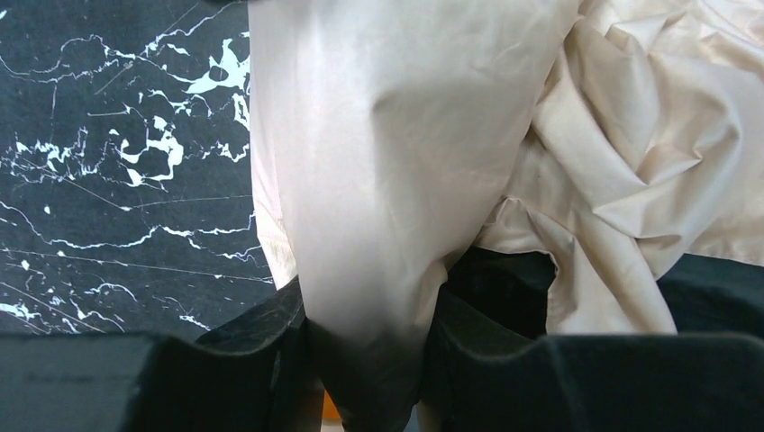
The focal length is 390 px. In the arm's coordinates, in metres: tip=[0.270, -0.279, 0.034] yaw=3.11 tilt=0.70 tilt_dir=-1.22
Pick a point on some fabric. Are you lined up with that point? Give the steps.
Fabric: pixel (406, 171)
Where the gripper would land if it went straight down: (380, 253)
Offset right in the image: about 0.025 m
Offset up in the image: about 0.043 m
Image right, in the arm's axes = (cos(yaw), sin(yaw)) = (cos(3.11), sin(3.11)) = (-1.000, 0.032)
Image up, in the arm's axes = (-sin(yaw), cos(yaw)) = (-0.032, -1.000)
Move = offset right * image right + offset up * image up = 0.025 * (-1.000, 0.032) + 0.043 * (-0.032, -1.000) = (-0.026, -0.042) m
New position = tip + move = (0.270, -0.279) + (-0.026, -0.042) = (0.244, -0.321) m
Distance to move = sqrt((-0.026)^2 + (-0.042)^2) = 0.049 m
Lined up (within 0.02 m)? 0.049 >= 0.02, so no
